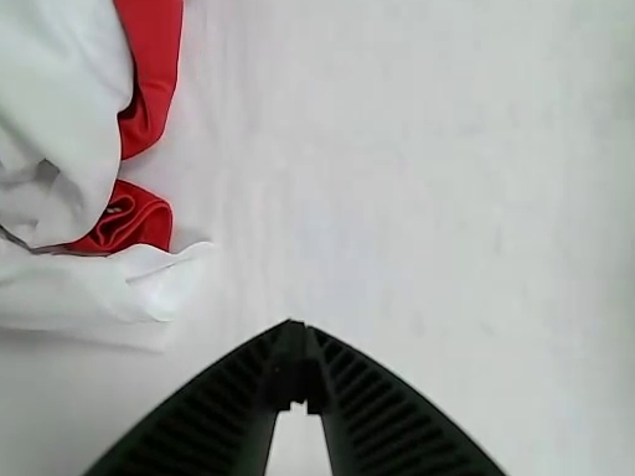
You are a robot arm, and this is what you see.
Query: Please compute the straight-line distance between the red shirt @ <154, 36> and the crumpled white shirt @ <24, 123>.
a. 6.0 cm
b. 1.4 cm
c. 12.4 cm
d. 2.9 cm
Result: a
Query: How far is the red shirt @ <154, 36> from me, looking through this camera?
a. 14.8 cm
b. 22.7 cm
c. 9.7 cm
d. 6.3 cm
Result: b
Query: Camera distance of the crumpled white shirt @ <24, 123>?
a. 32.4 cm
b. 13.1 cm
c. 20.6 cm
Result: c
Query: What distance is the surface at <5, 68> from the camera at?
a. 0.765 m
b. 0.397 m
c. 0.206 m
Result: c
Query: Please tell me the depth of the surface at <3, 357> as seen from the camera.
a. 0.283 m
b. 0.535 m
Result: a
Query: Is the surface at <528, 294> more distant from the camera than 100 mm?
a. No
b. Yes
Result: b
